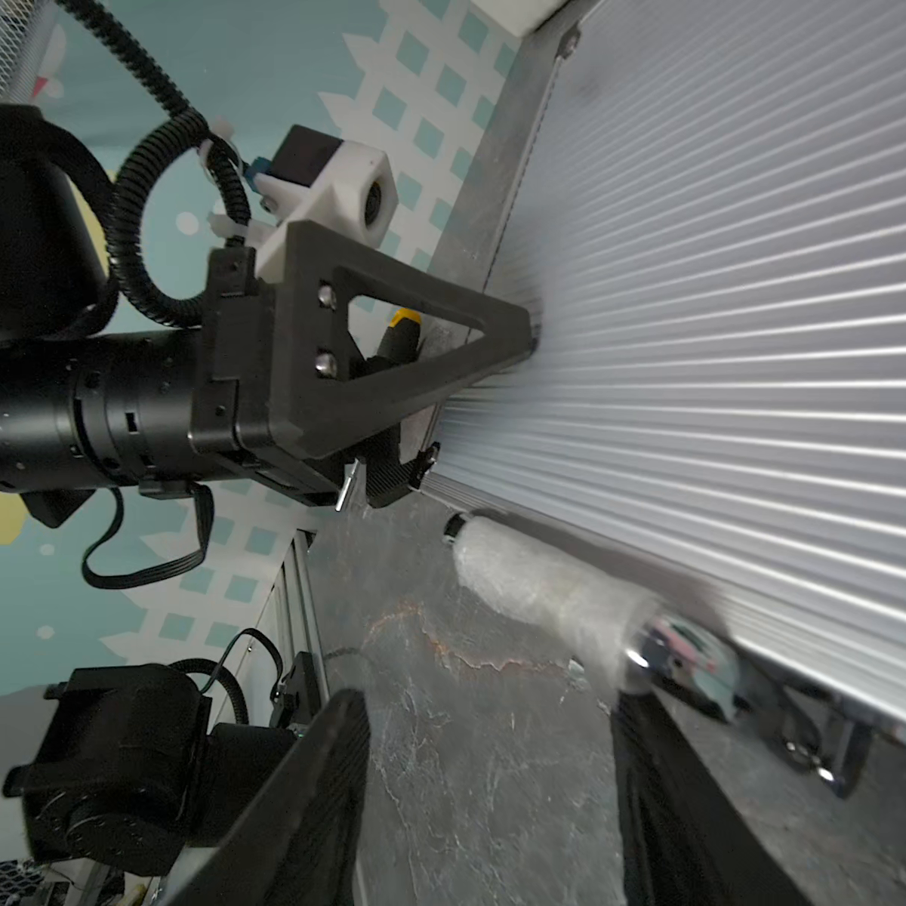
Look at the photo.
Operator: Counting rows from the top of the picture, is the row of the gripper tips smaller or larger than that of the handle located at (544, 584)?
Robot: The row number is larger for the gripper tips.
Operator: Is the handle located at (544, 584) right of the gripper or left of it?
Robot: right
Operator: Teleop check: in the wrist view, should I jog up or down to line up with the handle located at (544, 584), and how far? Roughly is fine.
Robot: Moving 2 cm up aligns it.
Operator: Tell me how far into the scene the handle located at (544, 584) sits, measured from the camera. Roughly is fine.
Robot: The depth is 10 cm.
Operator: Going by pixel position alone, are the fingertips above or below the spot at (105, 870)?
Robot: In the image, the fingertips are above the spot at (105, 870).
